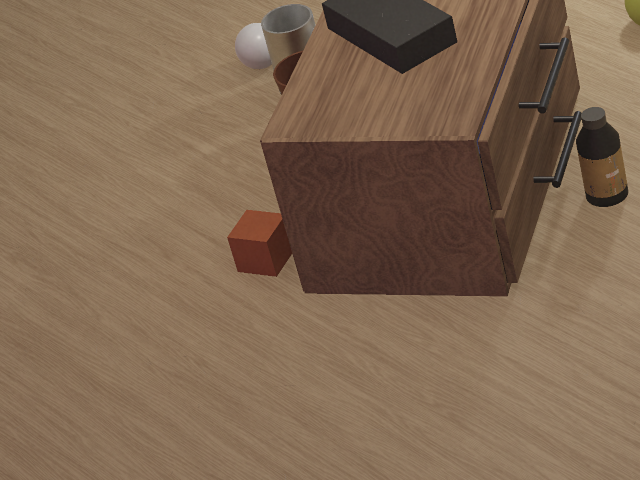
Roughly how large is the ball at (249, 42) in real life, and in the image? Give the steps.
Real size ~ 6.1 cm
Opposite edges: (245, 26), (256, 68)
Size in pixels = sqrt((256 - 245)**2 + (68 - 26)**2) = 43 px
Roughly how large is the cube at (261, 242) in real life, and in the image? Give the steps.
Real size ~ 8.2 cm
Opposite edges: (227, 238), (289, 246)
Size in pixels = sqrt((289 - 227)**2 + (246 - 238)**2) = 63 px
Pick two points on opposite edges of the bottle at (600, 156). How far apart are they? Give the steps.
Real size ~ 5.3 cm
Opposite edges: (579, 160), (621, 153)
Size in pixels = sqrt((621 - 579)**2 + (160 - 153)**2) = 43 px
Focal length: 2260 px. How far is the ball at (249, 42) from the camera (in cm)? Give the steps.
Depth = focal length * real size / size in pixels = 2260 * 6.1 / 43 = 320.6 cm
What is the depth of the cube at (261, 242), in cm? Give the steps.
Depth = focal length * real size / size in pixels = 2260 * 8.2 / 63 = 294.2 cm
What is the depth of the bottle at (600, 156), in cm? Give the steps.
Depth = focal length * real size / size in pixels = 2260 * 5.3 / 43 = 278.6 cm
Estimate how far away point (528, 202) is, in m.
2.786
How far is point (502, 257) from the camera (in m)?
2.723
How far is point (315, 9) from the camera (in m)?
3.362
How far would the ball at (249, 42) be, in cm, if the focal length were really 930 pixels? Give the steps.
Depth = focal length * real size / size in pixels = 930 * 6.1 / 43 = 131.9 cm
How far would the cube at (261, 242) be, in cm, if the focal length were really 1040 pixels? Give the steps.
Depth = focal length * real size / size in pixels = 1040 * 8.2 / 63 = 135.4 cm
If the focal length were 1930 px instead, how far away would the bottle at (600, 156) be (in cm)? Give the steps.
Depth = focal length * real size / size in pixels = 1930 * 5.3 / 43 = 237.9 cm
